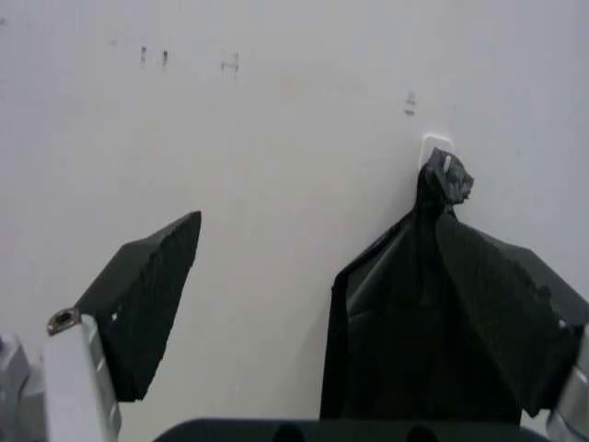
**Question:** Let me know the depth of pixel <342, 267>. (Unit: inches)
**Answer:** The camera is 18.9 in from pixel <342, 267>.

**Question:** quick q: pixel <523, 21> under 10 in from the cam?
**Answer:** No

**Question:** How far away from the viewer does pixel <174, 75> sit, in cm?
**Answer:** Approximately 43.9 cm.

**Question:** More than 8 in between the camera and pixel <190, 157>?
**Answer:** Yes

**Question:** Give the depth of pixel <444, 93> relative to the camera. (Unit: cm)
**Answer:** Approximately 47.6 cm.

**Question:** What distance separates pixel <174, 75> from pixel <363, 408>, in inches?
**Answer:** Around 18.4 in, point to point.

